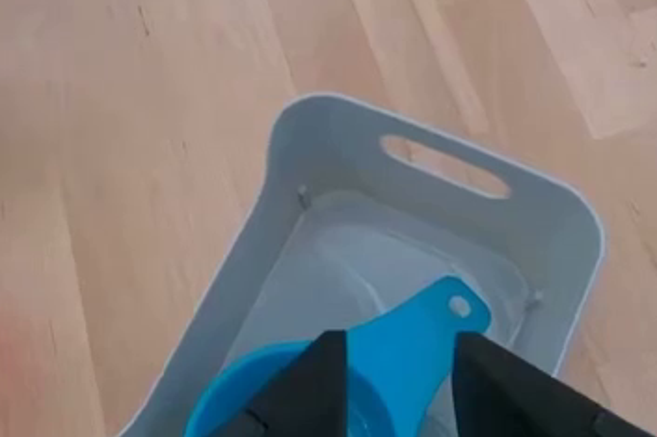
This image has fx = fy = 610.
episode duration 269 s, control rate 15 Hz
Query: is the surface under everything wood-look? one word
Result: Yes
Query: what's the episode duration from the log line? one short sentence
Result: The episode duration is 269 s.
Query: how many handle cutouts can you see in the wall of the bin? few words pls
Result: Just one visible.
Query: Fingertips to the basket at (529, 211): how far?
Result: 16.5 centimetres
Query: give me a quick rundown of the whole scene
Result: A grey plastic bin with rounded corners sits on a light wood-look surface. Inside it is a bright blue item with a rounded bowl-like part and a flat handle with a hole near the end. Two dark gripper fingers come in from the bottom edge of the view.
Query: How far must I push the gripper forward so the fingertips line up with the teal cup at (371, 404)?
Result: 10.7 centimetres
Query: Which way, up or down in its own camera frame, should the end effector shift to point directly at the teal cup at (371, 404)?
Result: down
